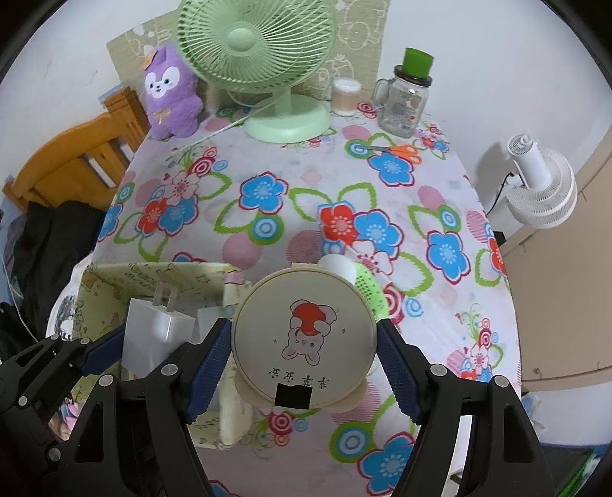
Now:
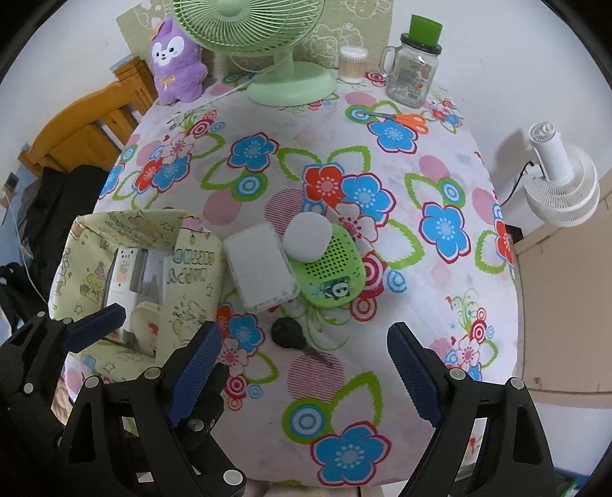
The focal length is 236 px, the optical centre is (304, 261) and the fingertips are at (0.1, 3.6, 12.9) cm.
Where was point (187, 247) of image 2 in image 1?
[235, 301]
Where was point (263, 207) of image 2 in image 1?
[284, 249]
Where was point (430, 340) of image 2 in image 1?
[447, 353]
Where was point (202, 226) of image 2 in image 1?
[243, 279]
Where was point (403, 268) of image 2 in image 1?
[418, 294]
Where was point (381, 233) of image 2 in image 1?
[395, 265]
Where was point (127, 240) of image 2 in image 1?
[148, 291]
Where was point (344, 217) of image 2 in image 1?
[361, 254]
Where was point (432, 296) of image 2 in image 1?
[444, 315]
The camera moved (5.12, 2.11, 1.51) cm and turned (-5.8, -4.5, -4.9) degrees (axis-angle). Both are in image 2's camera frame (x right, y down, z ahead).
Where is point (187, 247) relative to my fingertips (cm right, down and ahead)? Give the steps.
Match in image 1: (235, 301)
Lens distortion: too large to triangulate
Estimated depth ≈ 17.2 cm
Right of the camera ≈ -9.3 cm
Down from the camera ≈ -1.2 cm
From the fingertips = (right, down, depth) - fingertips = (-9.3, -1.2, 17.2) - (0.1, 3.6, 12.9) = (-9.4, -4.8, 4.3) cm
Between the fingers? no
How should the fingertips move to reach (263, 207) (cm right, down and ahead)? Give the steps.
Match in image 1: (284, 249)
Lens distortion: small
Without the rotation = (284, 249) rotated by (5.8, 4.5, 4.9) degrees = (305, 224)
Disparity in x = 305 - 263 = 42 px
Pixels from centre = 305 - 304 = 1 px
Depth = (focal length · move right - pixels from centre · move ahead) / disparity = (236 · 5.12 - 1 · 1.51) / 42 = (1208.32 - 1.51) / 42 = 1206.81 / 42 = 28.7 cm
Right of the camera ≈ -5.1 cm
Down from the camera ≈ -6.9 cm
From the fingertips = (right, down, depth) - fingertips = (-5.1, -6.9, 28.7) - (0.1, 3.6, 12.9) = (-5.2, -10.5, 15.8) cm
Between the fingers? no
